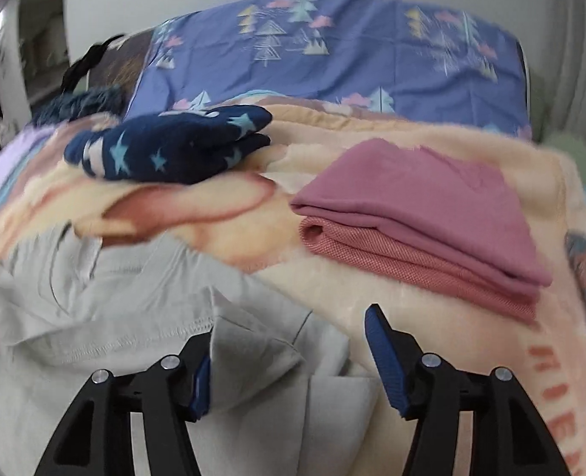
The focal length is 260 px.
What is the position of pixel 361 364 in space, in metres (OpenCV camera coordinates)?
(0.035, 0.064, 0.119)

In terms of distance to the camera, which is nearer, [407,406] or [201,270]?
[407,406]

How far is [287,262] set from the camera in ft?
0.586

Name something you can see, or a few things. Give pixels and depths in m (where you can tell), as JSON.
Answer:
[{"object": "black strap", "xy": [82, 65]}, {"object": "green cushion", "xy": [584, 170]}, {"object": "light grey garment", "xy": [108, 299], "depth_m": 0.165}]

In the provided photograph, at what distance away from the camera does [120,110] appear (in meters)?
0.840

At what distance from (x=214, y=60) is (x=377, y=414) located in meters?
1.025

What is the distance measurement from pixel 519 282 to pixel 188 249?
0.788 feet

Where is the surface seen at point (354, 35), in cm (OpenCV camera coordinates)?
(18.9, -66.2, 64.6)

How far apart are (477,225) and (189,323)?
21.4 centimetres

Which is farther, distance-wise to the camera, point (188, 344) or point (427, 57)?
point (427, 57)

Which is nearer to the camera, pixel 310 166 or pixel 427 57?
pixel 310 166

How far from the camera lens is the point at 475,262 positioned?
0.444 ft

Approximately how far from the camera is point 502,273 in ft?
0.420

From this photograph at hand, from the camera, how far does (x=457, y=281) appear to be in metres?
0.145

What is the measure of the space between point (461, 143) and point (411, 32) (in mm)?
594

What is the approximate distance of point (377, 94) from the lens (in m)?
0.691

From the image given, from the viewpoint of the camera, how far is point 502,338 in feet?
0.386

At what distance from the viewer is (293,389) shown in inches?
4.29
